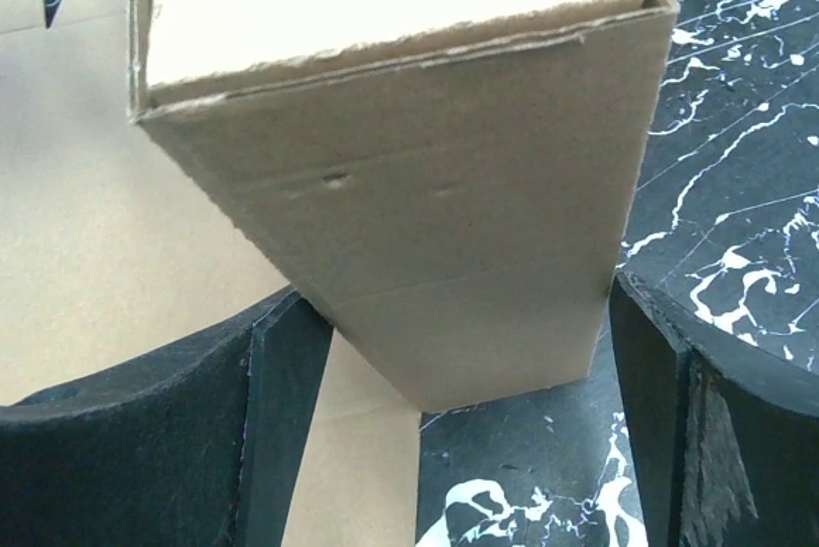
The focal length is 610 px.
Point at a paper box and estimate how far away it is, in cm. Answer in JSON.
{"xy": [401, 23], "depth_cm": 6.9}
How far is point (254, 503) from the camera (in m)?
0.100
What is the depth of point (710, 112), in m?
0.284
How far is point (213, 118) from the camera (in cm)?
6.9
